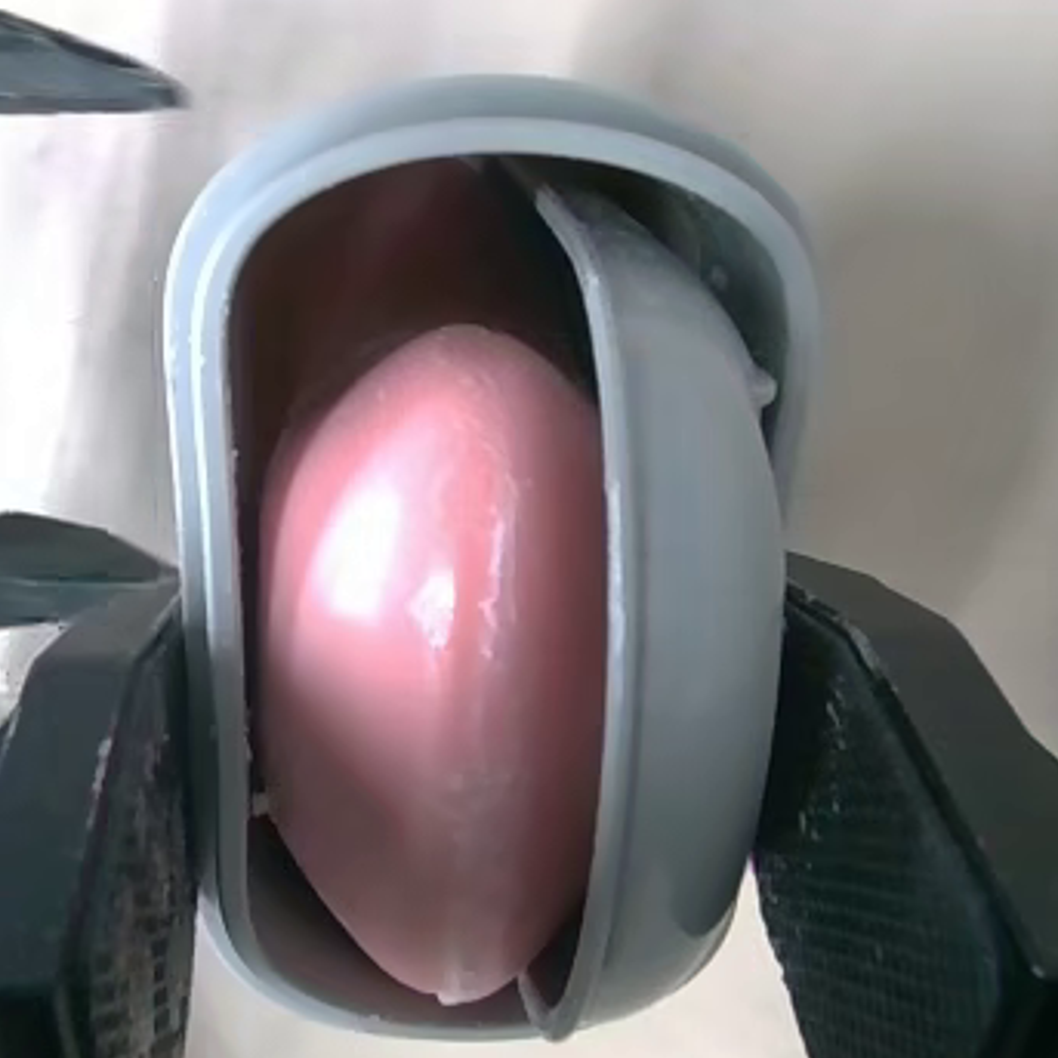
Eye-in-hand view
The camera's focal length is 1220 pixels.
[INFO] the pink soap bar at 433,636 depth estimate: 0.066 meters
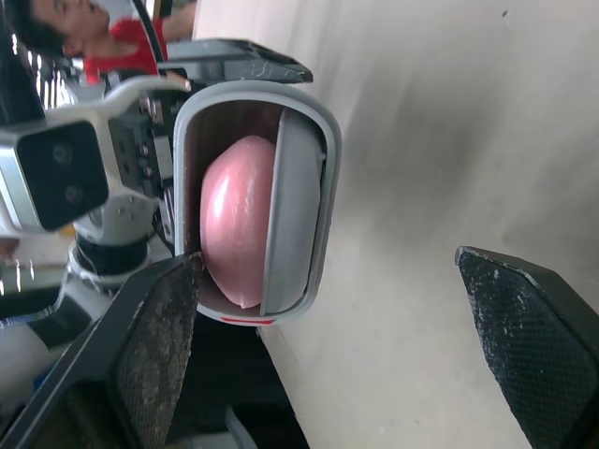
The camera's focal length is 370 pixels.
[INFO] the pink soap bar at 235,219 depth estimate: 0.089 meters
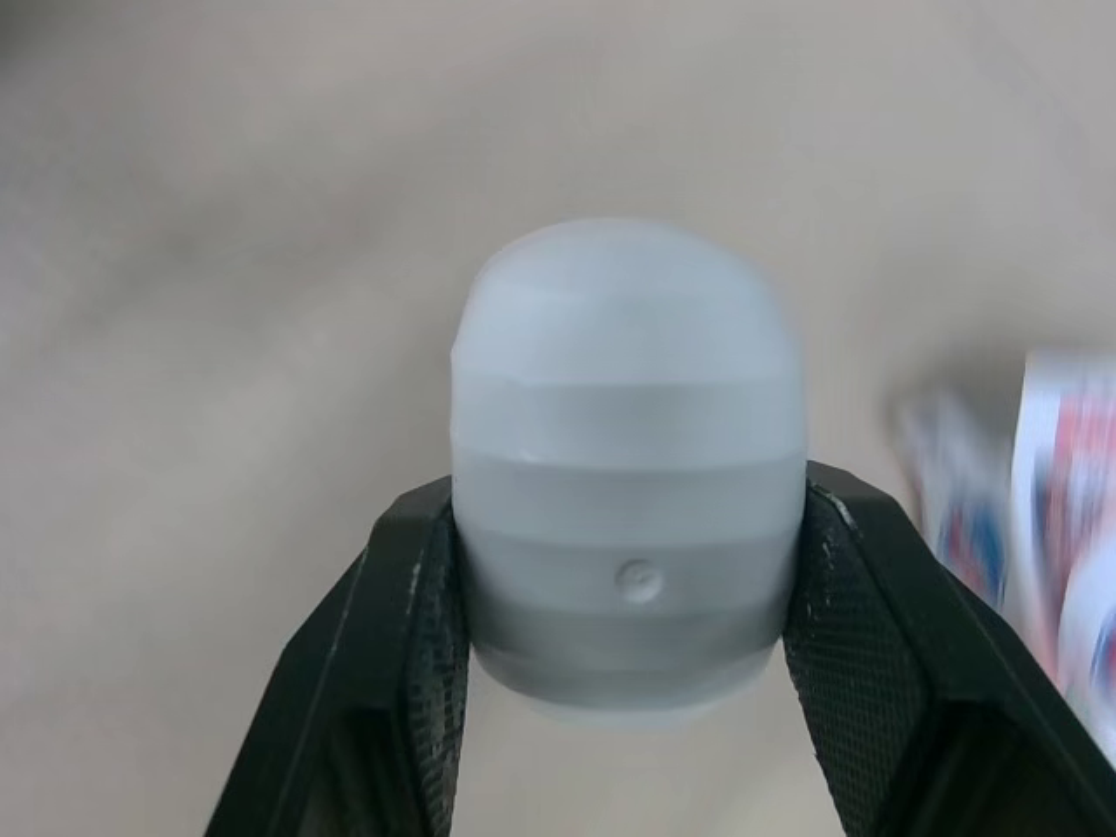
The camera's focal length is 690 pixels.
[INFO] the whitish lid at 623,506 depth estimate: 0.072 meters
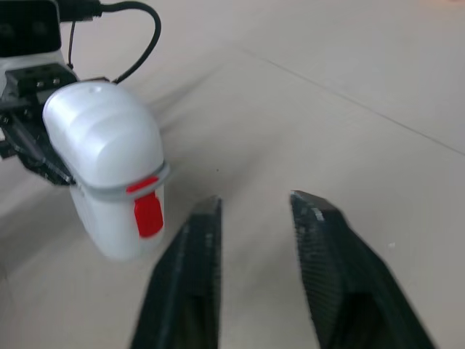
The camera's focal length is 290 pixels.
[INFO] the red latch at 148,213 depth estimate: 0.142 meters
